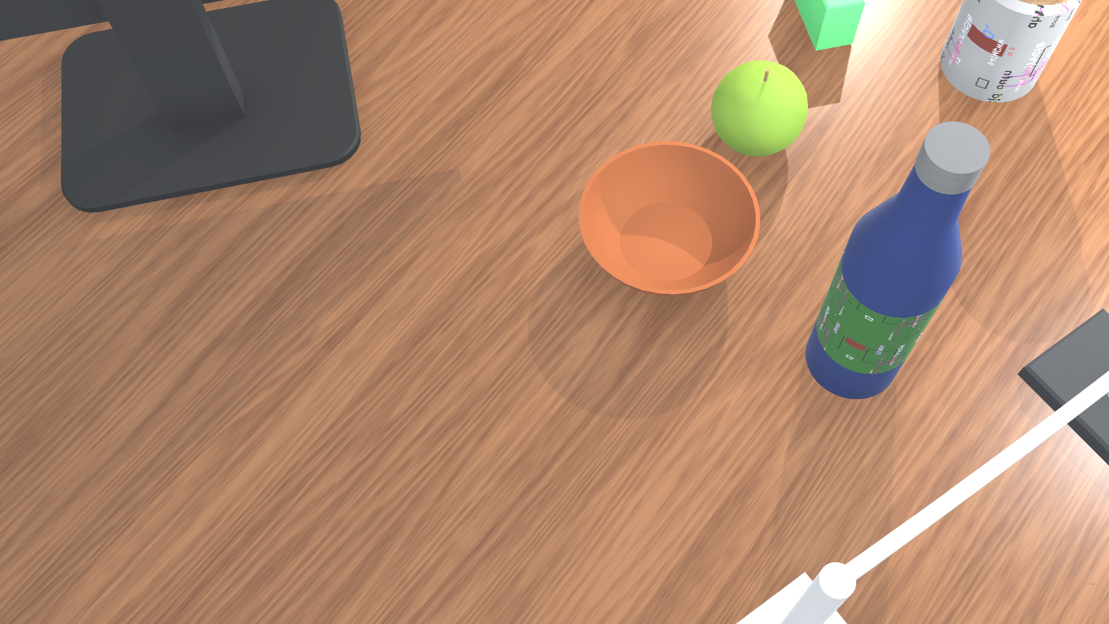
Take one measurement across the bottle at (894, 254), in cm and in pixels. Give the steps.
Real size ≈ 5.9 cm
Edge pixels: (852, 229), (949, 288)
Size in the image = √((949 − 852)² + (288 − 229)²) = 114 px
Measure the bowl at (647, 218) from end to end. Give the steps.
Real size ≈ 12.1 cm
Edge pixels: (579, 218), (760, 218)
Size in the image = 760 − 579 = 181 px
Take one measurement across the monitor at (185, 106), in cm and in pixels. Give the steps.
Real size ≈ 22.6 cm
Edge pixels: (61, 106), (356, 106)
Size in the image = 356 − 61 = 295 px
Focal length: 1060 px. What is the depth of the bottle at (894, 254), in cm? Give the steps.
Distance = focal length × real size ÷ size in the image = 1060 × 5.9 ÷ 114 = 54.9 cm
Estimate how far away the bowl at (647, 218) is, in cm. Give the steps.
Distance = focal length × real size ÷ size in the image = 1060 × 12.1 ÷ 181 = 70.9 cm
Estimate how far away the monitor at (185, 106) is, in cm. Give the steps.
Distance = focal length × real size ÷ size in the image = 1060 × 22.6 ÷ 295 = 81.2 cm
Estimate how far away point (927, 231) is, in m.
0.534
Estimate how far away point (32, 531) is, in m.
0.665
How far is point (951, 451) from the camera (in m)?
0.669
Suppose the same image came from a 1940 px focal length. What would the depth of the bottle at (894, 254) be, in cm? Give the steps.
Distance = focal length × real size ÷ size in the image = 1940 × 5.9 ÷ 114 = 100.4 cm
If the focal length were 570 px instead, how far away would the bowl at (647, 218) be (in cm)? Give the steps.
Distance = focal length × real size ÷ size in the image = 570 × 12.1 ÷ 181 = 38.1 cm
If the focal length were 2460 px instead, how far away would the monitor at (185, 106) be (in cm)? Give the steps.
Distance = focal length × real size ÷ size in the image = 2460 × 22.6 ÷ 295 = 188.5 cm
